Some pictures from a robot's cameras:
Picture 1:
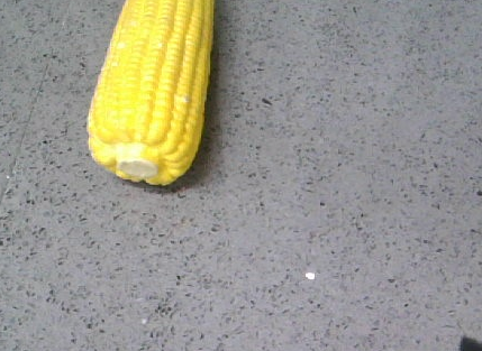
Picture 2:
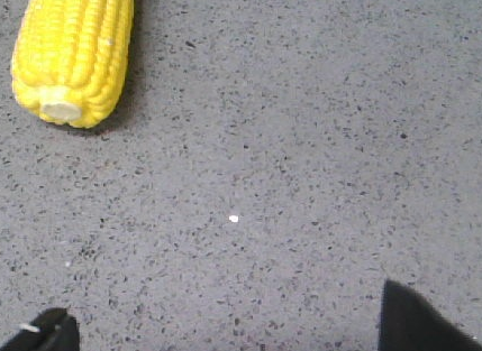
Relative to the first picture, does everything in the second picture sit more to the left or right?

Left

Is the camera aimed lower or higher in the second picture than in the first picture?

Lower

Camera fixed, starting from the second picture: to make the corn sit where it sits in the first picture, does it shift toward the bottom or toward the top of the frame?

Toward the bottom

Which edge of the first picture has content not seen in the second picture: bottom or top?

Top

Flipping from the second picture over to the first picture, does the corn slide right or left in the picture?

Right

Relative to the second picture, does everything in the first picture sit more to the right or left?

Right

